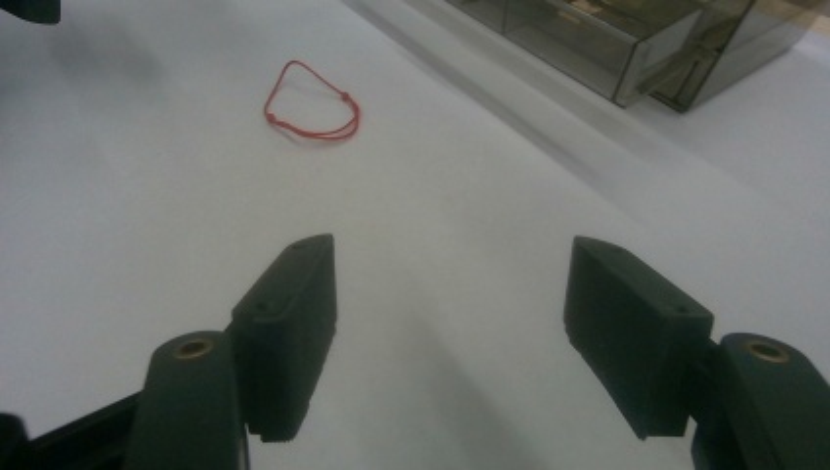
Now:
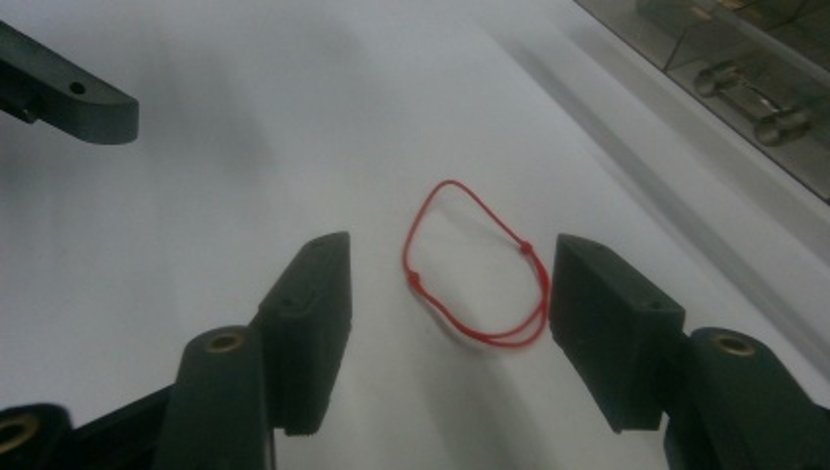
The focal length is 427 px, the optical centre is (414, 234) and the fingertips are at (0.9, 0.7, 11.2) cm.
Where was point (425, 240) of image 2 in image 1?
[280, 101]
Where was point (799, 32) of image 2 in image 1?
out of view
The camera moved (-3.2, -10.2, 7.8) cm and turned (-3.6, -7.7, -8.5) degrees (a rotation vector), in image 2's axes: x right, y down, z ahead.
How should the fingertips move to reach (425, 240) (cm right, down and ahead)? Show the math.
Match in image 1: (280, 101)
Lens distortion: small
Corrected for the turn = (280, 101) rotated by (3.6, 7.7, 8.5) degrees = (361, 61)
Disparity in y = 61 - 240 = -179 px
Pixels from centre = 61 - 234 = -173 px
Depth = (focal length * move down - pixels from centre * move ahead) / disparity = (427 * (-10.2) - (-173) * 7.8) / (-179) = (-4355.4 - (-1349.4)) / (-179) = -3006 / (-179) = 16.8 cm
Right of the camera = (x - centre x) * depth / focal length = (425 - 414) * 16.8 / 427 = 0.4 cm
Down from the camera = (y - centre y) * depth / focal length = (240 - 234) * 16.8 / 427 = 0.2 cm
From the fingertips = (right, down, depth) - fingertips = (0.4, 0.2, 16.8) - (0.9, 0.7, 11.2) = (-0.5, -0.5, 5.6) cm
Between the fingers? no
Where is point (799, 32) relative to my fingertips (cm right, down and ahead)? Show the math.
Match in image 1: out of view, so can't triangulate
Depth by eye ≈ 17.9 cm
Right of the camera ≈ 16.3 cm
Down from the camera ≈ -8.5 cm
From the fingertips = (right, down, depth) - fingertips = (16.3, -8.5, 17.9) - (0.9, 0.7, 11.2) = (15.4, -9.2, 6.7) cm
Between the fingers? no
